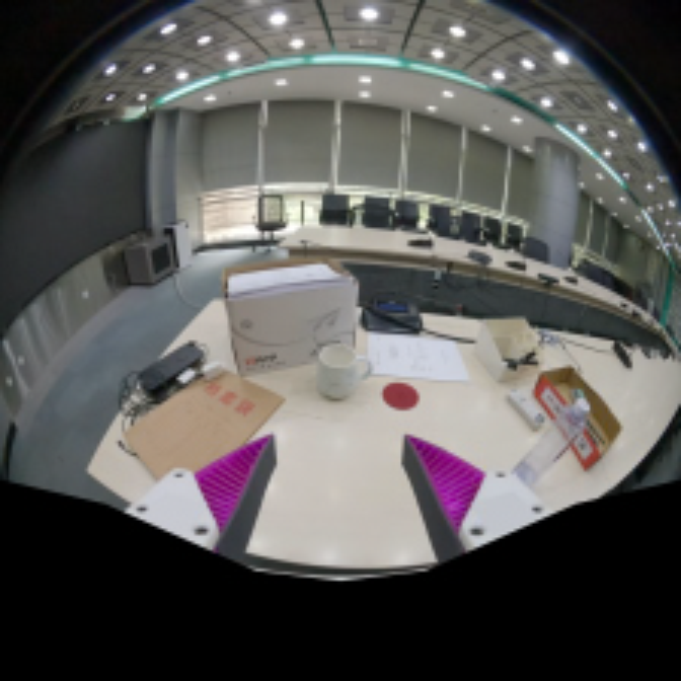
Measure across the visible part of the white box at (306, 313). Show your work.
True span ≈ 31.3 cm
Endpoints: (228, 325), (358, 306)
Span in the image = sqrt((358 - 228)^2 + (325 - 306)^2) = 131 px
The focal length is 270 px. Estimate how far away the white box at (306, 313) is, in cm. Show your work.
Depth = focal length * true span / span in the image = 270 * 31.3 / 131 = 64.5 cm
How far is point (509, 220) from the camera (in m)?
5.050
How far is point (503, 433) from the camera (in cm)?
51.8
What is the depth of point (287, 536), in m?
0.329
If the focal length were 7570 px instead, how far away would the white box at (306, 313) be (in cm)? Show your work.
Depth = focal length * true span / span in the image = 7570 * 31.3 / 131 = 1808.7 cm
